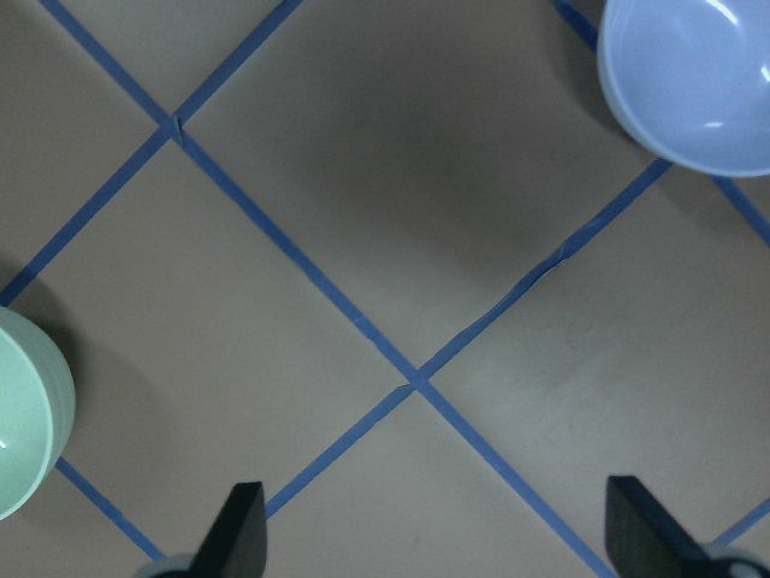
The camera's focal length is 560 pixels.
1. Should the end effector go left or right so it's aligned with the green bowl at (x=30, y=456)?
Left.
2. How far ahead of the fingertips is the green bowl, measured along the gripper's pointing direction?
0.215 metres.
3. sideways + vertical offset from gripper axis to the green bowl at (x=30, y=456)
Left: 0.262 metres, down: 0.083 metres.
